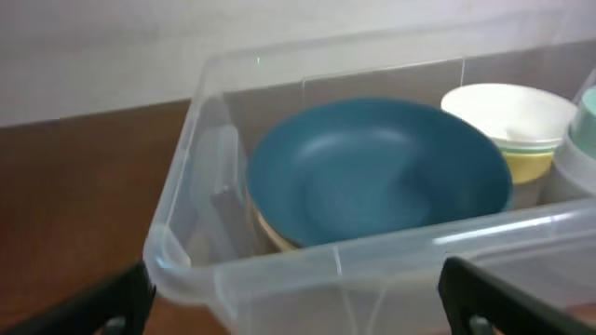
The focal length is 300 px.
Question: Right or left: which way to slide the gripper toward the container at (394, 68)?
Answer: I'd say right.

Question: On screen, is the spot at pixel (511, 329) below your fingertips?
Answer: Yes.

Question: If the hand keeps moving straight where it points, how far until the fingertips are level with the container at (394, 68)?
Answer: 28.6 centimeters ahead.

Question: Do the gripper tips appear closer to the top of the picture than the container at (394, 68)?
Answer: No.

